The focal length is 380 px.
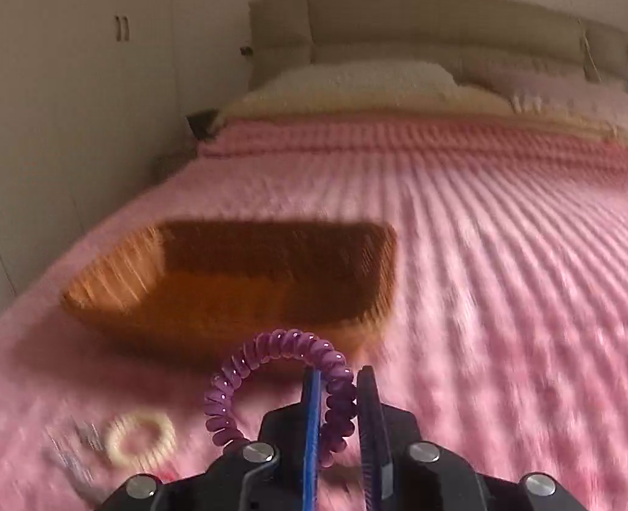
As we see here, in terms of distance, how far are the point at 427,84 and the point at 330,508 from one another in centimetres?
120.8

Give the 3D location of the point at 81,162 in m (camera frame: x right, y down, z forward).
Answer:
(-0.926, -0.386, 1.270)

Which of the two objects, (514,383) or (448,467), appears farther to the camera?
(514,383)

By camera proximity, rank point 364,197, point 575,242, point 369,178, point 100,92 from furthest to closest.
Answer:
1. point 100,92
2. point 369,178
3. point 364,197
4. point 575,242

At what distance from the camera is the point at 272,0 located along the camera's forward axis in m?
1.490

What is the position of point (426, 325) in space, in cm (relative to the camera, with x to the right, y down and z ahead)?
(9.7, 6.0, 31.5)

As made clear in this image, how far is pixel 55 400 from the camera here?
0.846 feet

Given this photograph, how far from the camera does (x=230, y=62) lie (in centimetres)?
179.6

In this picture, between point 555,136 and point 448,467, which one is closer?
point 448,467

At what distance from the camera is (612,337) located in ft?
0.873

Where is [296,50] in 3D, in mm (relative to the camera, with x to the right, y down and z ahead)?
(-94, -945, 1559)

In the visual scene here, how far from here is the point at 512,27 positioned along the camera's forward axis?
1326 mm

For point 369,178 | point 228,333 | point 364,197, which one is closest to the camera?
point 228,333

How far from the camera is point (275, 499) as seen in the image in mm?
68

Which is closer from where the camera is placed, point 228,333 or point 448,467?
point 448,467

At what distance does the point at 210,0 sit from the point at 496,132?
162.4 centimetres

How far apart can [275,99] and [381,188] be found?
2.276ft

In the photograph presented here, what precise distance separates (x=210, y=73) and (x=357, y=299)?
191.4 centimetres

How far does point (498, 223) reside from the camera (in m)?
0.496

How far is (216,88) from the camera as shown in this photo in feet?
6.151

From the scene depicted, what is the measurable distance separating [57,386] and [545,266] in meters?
0.531

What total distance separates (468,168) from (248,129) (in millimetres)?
659

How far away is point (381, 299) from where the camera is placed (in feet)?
0.825
